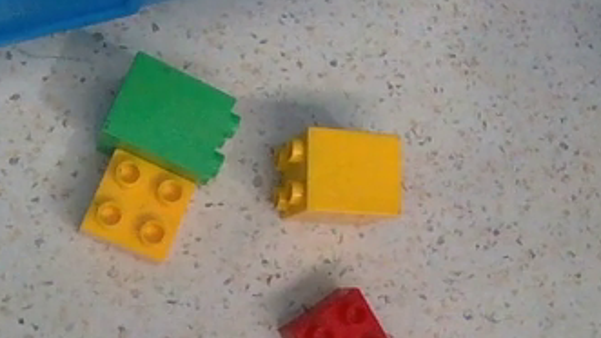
Query: In a horizontally flipped copy of this photo, is the yellow lego seen at (137, 213) to the left or right of the yellow brick seen at (338, 173)?
Result: right
Query: Cropping away the lower part of the picture bit by bit, which of the yellow brick seen at (338, 173) or the green lego seen at (169, 119) is the last to remain?
Result: the green lego
Query: When a scanner sweeps this picture from top to bottom, does it reach the green lego seen at (169, 119) later than the yellow brick seen at (338, 173)?
Result: no
Query: If you number the objects in this photo along a horizontal line so that the green lego seen at (169, 119) gets a larger number than the yellow brick seen at (338, 173), do you start counting from the left or right?
Result: right
Query: Suppose a toy car drives from the green lego seen at (169, 119) straight to the photo's left side. Does it have to cross the middle of the photo?
Result: no
